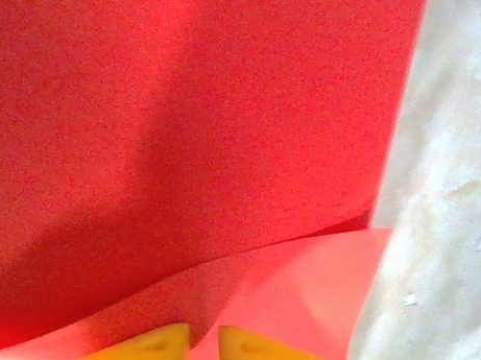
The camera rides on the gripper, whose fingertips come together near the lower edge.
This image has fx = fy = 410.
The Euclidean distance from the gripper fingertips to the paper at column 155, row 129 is 5.1 centimetres.
